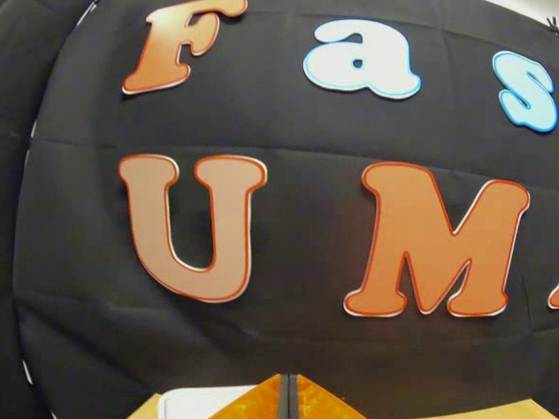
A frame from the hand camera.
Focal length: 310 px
Relative to the camera, is point (372,185) farther off than point (75,78)? (yes/no) Answer: No
Looking at this photo, what's the depth of point (327,241)? Answer: About 548 mm
Estimate, in the real 3D scene, the distance from point (494,254) to point (309,359). Answer: About 456 mm
In this picture, how far from the camera is point (309,359)? Answer: About 572 mm
Is it point (477,166) or point (102,252) that's closer to the camera? Answer: Point (477,166)
